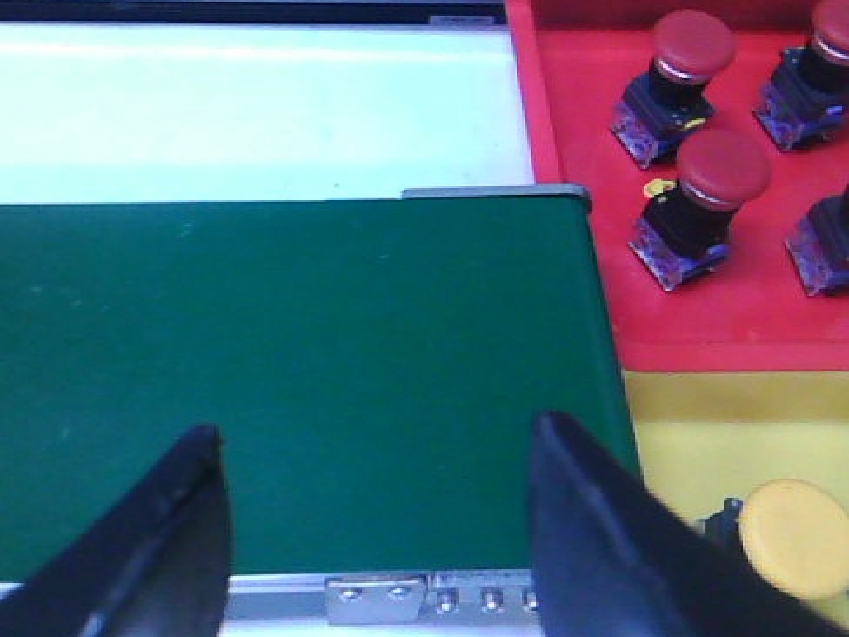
Which way, left or right, should the yellow button at (x=802, y=543) be dragged across the image to reach the red tray at (x=581, y=18)?
(A) left
(B) right
=> (A)
Using the yellow button at (x=802, y=543) as the baseline, is the red tray at (x=581, y=18) closer to the camera or farther from it?
(A) farther
(B) closer
=> (A)
Check this for me: is the red button at (x=695, y=42) wider than 0.086 metres?
(A) Yes
(B) No
=> (B)
right or left: to end up in the horizontal centre of the frame, which way does the red button at (x=695, y=42) move?
(A) left
(B) right
=> (A)
Where is the yellow button at (x=802, y=543) vertically in the frame compared to the red tray at (x=581, y=18), up or down?
(A) up
(B) down
=> (B)
If someone slid the yellow button at (x=802, y=543) over to the red button at (x=695, y=42), would it travel up or down in the frame?
(A) down
(B) up
=> (B)
